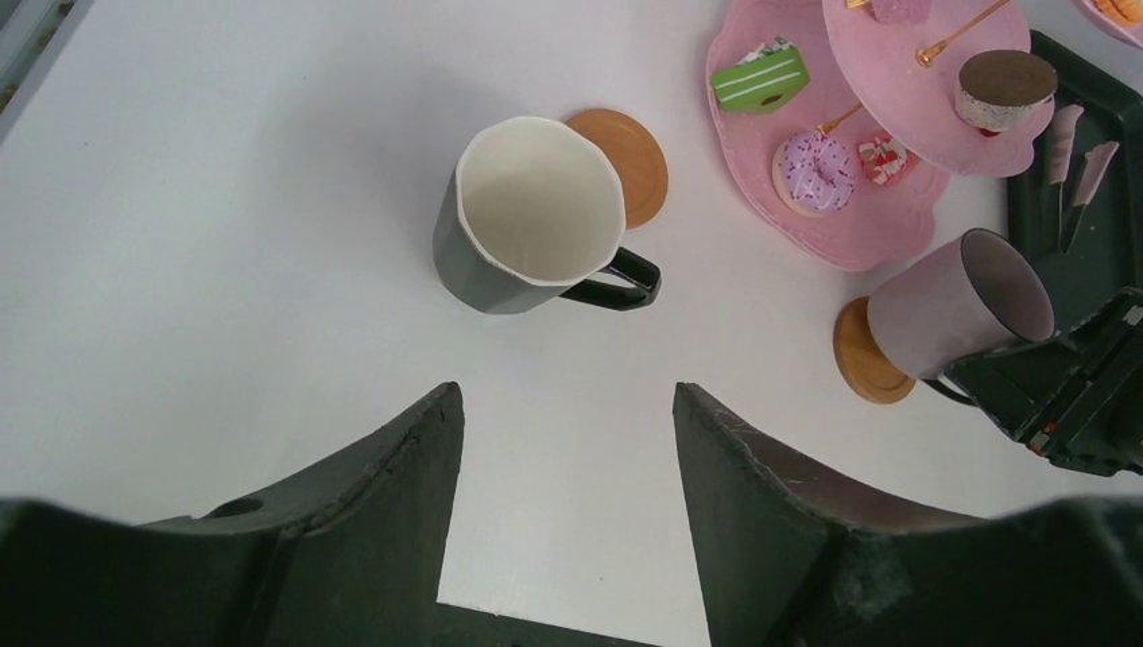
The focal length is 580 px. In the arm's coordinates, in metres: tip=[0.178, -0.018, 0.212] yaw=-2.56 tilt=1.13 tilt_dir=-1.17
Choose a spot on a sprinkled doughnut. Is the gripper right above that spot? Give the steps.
Sprinkled doughnut: pixel (816, 175)
Where the gripper would land: (442, 428)
Gap right in the picture: about 0.267 m
Gap up in the picture: about 0.192 m
Picture right, in the arm's axes = (cos(yaw), sin(yaw)) = (cos(-2.56), sin(-2.56)) = (-0.836, -0.549)
Picture up, in the arm's axes = (-sin(yaw), cos(yaw)) = (0.549, -0.836)
Move = gap right * picture right + gap up * picture up = 0.267 * (-0.836, -0.549) + 0.192 * (0.549, -0.836) = (-0.118, -0.307) m
Target = tip + move = (0.178, -0.018) + (-0.118, -0.307) = (0.060, -0.325) m
Distance to move = sqrt((-0.118)^2 + (-0.307)^2) = 0.329 m
Lined up (within 0.02 m)? 0.329 >= 0.02, so no
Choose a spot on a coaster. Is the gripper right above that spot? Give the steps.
Coaster: pixel (612, 131)
Where the gripper would land: (442, 428)
Gap right in the picture: about 0.111 m
Gap up in the picture: about 0.212 m
Picture right, in the arm's axes = (cos(yaw), sin(yaw)) = (cos(-2.56), sin(-2.56)) = (-0.836, -0.549)
Picture up, in the arm's axes = (-sin(yaw), cos(yaw)) = (0.549, -0.836)
Move = gap right * picture right + gap up * picture up = 0.111 * (-0.836, -0.549) + 0.212 * (0.549, -0.836) = (0.024, -0.238) m
Target = tip + move = (0.178, -0.018) + (0.024, -0.238) = (0.202, -0.256) m
Distance to move = sqrt(0.024^2 + (-0.238)^2) = 0.239 m
Lined up (within 0.02 m)? 0.239 >= 0.02, so no
